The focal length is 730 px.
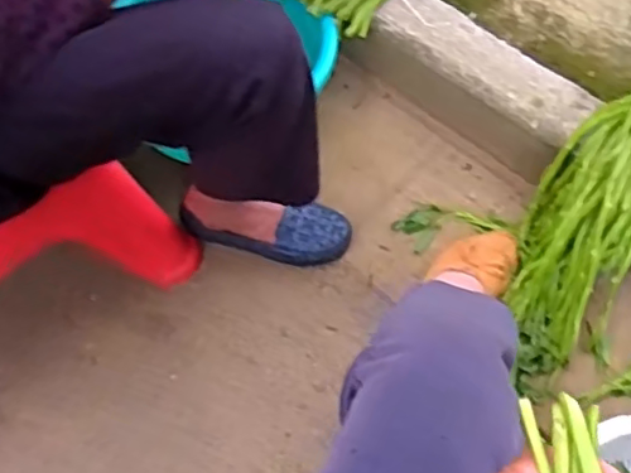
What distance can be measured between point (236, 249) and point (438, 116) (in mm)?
377

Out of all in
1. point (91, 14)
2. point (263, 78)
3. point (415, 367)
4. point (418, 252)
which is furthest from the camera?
point (418, 252)

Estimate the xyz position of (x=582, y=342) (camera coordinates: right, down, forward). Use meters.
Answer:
(0.325, 0.130, 0.868)

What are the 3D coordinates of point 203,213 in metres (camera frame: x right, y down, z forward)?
(-0.143, -0.031, 0.965)

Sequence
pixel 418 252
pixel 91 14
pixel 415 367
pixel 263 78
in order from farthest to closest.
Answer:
pixel 418 252
pixel 91 14
pixel 263 78
pixel 415 367

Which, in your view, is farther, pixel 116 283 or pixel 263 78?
pixel 116 283

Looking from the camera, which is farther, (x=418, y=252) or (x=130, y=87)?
(x=418, y=252)

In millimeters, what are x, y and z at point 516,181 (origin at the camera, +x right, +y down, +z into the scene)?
(287, -79, 1012)

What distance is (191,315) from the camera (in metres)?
0.975

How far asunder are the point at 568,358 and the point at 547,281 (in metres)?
0.094

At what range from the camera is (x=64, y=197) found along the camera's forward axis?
32.58 inches

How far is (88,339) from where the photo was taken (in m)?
0.980

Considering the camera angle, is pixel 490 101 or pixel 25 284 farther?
pixel 25 284

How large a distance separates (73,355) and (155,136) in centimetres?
41.9

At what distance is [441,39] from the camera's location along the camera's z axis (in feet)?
3.206

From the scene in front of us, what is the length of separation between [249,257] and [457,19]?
1.441 ft

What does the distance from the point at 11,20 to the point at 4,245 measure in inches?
10.20

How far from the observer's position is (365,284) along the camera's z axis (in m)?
0.968

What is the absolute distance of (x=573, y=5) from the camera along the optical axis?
1.045 metres

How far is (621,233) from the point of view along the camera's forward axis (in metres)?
0.808

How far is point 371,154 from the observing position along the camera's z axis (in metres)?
1.052

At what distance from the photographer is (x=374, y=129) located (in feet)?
3.534

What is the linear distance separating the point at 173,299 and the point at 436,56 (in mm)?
477
